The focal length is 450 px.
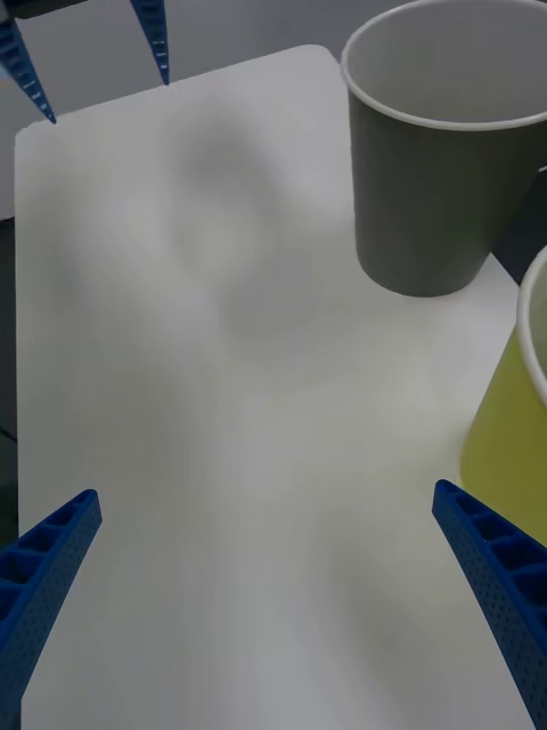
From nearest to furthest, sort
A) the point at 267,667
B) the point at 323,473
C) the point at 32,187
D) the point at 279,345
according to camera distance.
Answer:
the point at 267,667
the point at 323,473
the point at 279,345
the point at 32,187

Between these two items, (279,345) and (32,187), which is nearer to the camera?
(279,345)

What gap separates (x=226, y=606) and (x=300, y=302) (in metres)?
0.341

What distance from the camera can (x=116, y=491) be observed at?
452mm

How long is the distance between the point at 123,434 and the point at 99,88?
4.968ft

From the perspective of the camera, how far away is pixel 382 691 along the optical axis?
0.350 meters

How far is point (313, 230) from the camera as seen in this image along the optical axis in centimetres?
61.3

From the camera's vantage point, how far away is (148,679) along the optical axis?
36.7 centimetres

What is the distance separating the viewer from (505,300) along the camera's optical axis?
0.523m

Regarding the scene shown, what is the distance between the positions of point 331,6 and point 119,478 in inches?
77.27

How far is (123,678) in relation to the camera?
14.53 inches

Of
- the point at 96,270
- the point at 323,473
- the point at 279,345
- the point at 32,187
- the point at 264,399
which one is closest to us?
the point at 323,473

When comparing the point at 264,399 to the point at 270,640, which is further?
the point at 264,399

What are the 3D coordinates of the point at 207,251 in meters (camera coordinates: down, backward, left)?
(-0.160, -0.614, 0.084)

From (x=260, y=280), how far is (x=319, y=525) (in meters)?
0.311

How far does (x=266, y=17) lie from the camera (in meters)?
1.631

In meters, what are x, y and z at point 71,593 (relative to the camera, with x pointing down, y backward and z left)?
(0.207, -0.407, 0.181)

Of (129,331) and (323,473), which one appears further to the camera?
(129,331)

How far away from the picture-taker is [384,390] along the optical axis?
48.2 cm

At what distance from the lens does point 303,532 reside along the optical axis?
41.8 cm

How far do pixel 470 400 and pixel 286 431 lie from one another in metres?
0.194

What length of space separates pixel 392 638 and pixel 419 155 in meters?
0.399

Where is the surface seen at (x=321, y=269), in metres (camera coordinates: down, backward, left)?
(-0.127, -0.577, -0.068)
